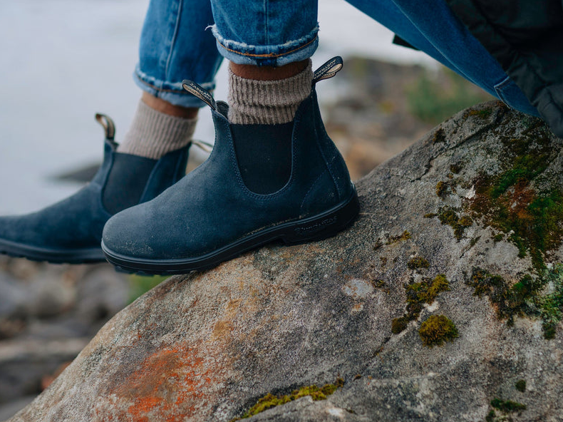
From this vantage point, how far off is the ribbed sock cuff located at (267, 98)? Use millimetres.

1112 mm

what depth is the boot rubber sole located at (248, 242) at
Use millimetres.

1178 mm

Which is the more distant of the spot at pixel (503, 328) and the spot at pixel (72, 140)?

the spot at pixel (72, 140)

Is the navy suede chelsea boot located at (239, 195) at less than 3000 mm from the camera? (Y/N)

Y

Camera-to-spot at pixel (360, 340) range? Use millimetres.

1086 mm

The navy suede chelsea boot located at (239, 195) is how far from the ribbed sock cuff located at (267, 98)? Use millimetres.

110 mm

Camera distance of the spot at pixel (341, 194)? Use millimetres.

1186 mm

